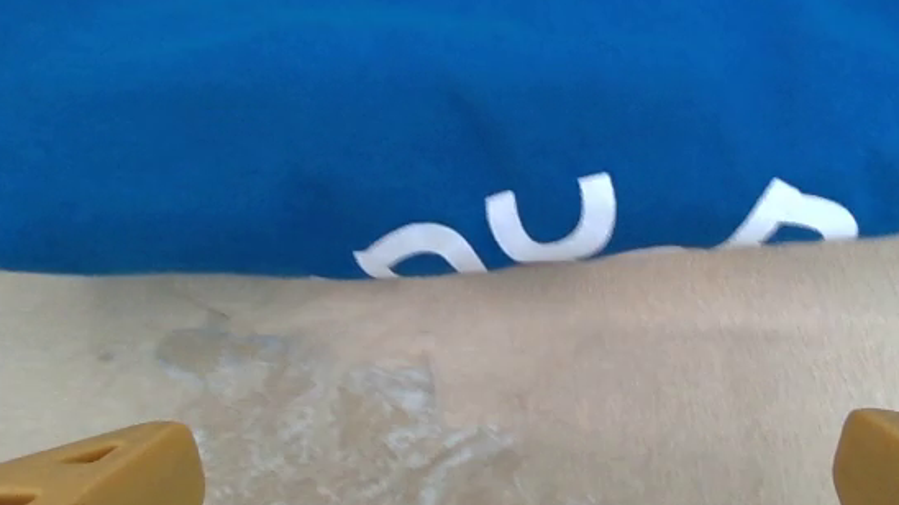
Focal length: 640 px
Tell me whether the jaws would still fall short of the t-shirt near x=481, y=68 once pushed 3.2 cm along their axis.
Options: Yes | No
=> Yes
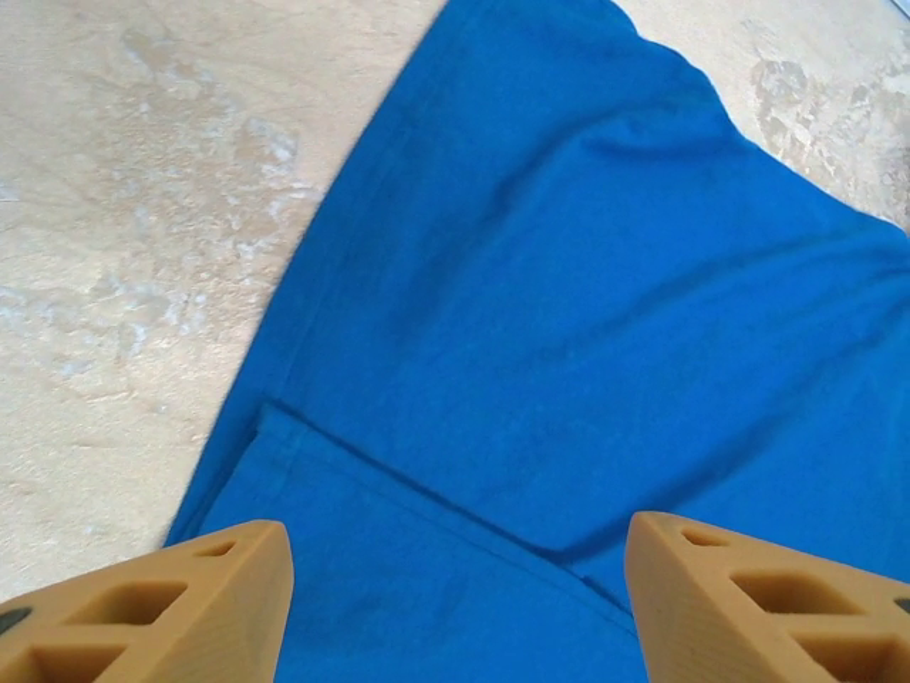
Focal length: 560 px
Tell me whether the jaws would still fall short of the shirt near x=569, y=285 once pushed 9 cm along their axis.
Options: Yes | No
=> Yes
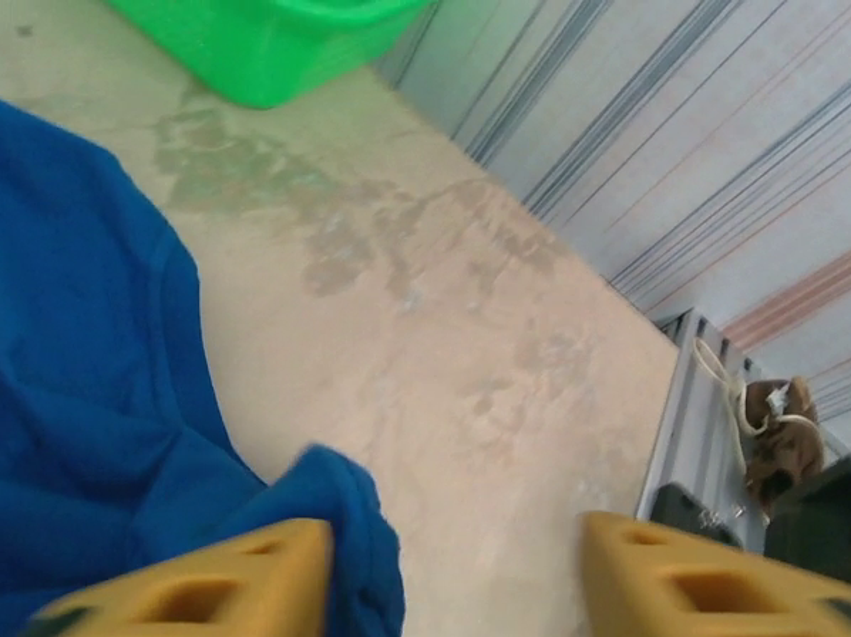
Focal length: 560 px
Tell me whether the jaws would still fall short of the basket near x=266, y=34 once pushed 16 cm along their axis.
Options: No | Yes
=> Yes
